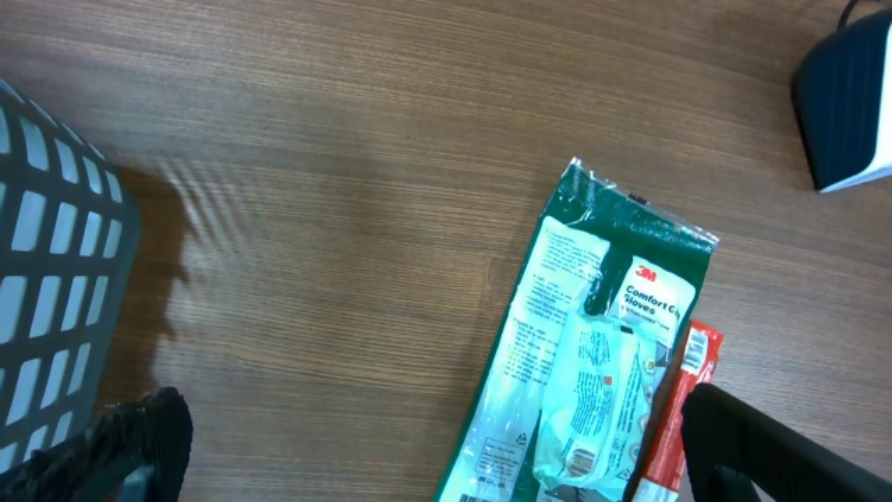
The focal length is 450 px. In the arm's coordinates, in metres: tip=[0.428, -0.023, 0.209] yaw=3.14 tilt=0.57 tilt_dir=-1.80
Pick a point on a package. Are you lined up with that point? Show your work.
Package: pixel (615, 253)
Spot straight below the gripper: (398, 332)
Offset right in the image ≈ 0.154 m
Offset up in the image ≈ 0.057 m
Image right, in the arm's axes = (cos(yaw), sin(yaw)) = (cos(3.14), sin(3.14)) = (-1.000, 0.002)
Image up, in the arm's axes = (-sin(yaw), cos(yaw)) = (-0.002, -1.000)
Move = offset right · image right + offset up · image up = 0.154 · (-1.000, 0.002) + 0.057 · (-0.002, -1.000) = (-0.154, -0.057) m
New position = tip + move = (0.428, -0.023) + (-0.154, -0.057) = (0.274, -0.080) m
Length of the move = √((-0.154)² + (-0.057)²) = 0.164 m
Lined up (within 0.02 m)? 0.164 ≥ 0.02, so no
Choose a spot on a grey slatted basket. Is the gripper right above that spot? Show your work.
Grey slatted basket: pixel (70, 211)
Spot straight below the gripper: (398, 332)
Offset right in the image ≈ -0.154 m
Offset up in the image ≈ 0.063 m
Image right, in the arm's axes = (cos(yaw), sin(yaw)) = (cos(3.14), sin(3.14)) = (-1.000, 0.002)
Image up, in the arm's axes = (-sin(yaw), cos(yaw)) = (-0.002, -1.000)
Move = offset right · image right + offset up · image up = -0.154 · (-1.000, 0.002) + 0.063 · (-0.002, -1.000) = (0.154, -0.063) m
New position = tip + move = (0.428, -0.023) + (0.154, -0.063) = (0.582, -0.086) m
Length of the move = √(0.154² + (-0.063)²) = 0.166 m
Lined up (within 0.02 m)? 0.166 ≥ 0.02, so no
